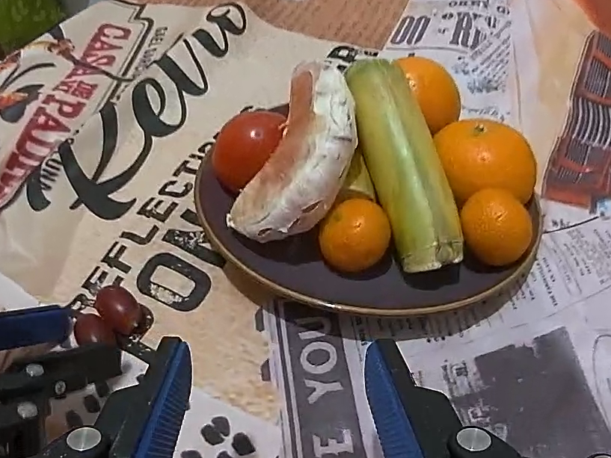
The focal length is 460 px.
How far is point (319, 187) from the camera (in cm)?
19.6
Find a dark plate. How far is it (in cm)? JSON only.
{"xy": [259, 261], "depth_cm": 21.0}
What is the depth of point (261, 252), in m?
0.219
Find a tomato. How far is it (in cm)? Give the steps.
Pixel: (247, 149)
Opposite edges: (219, 181), (267, 111)
Apparent size = √((267 - 219)² + (181 - 111)²) = 85 px
Physical size ≈ 4.6 cm
Distance = focal length · physical size / apparent size = 460 · 4.6 / 85 = 24.9 cm
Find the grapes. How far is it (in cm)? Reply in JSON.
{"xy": [109, 314], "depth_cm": 21.4}
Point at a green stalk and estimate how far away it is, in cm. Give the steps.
Pixel: (404, 171)
Opposite edges: (370, 174), (437, 152)
Apparent size = √((437 - 370)² + (174 - 152)²) = 71 px
Physical size ≈ 3.4 cm
Distance = focal length · physical size / apparent size = 460 · 3.4 / 71 = 22.0 cm
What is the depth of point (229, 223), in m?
0.218
